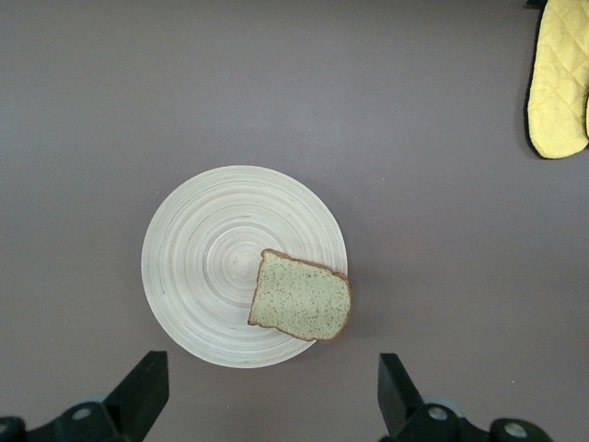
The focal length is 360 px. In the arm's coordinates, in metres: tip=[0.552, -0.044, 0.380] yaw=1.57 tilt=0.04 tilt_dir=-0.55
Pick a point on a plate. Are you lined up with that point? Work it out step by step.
Plate: pixel (209, 230)
Going straight down, the gripper lands at: (295, 237)
Gap right in the image ≈ -0.129 m
Gap up in the image ≈ 0.012 m
Image right, in the arm's axes = (cos(yaw), sin(yaw)) = (cos(1.57), sin(1.57)) = (0.001, 1.000)
Image up, in the arm's axes = (-sin(yaw), cos(yaw)) = (-1.000, 0.001)
Move = gap right × image right + gap up × image up = -0.129 × (0.001, 1.000) + 0.012 × (-1.000, 0.001) = (-0.012, -0.129) m
New position = tip + move = (0.552, -0.044) + (-0.012, -0.129) = (0.540, -0.173) m
Length of the move = √((-0.012)² + (-0.129)²) = 0.130 m
Lined up (within 0.02 m)? 0.130 ≥ 0.02, so no
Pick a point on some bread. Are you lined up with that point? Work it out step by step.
Bread: pixel (301, 298)
Going straight down, the gripper lands at: (295, 237)
Gap right in the image ≈ 0.007 m
Gap up in the image ≈ -0.083 m
Image right, in the arm's axes = (cos(yaw), sin(yaw)) = (cos(1.57), sin(1.57)) = (0.001, 1.000)
Image up, in the arm's axes = (-sin(yaw), cos(yaw)) = (-1.000, 0.001)
Move = gap right × image right + gap up × image up = 0.007 × (0.001, 1.000) + (-0.083) × (-1.000, 0.001) = (0.083, 0.007) m
New position = tip + move = (0.552, -0.044) + (0.083, 0.007) = (0.635, -0.037) m
Length of the move = √(0.083² + 0.007²) = 0.083 m
Lined up (within 0.02 m)? 0.083 ≥ 0.02, so no
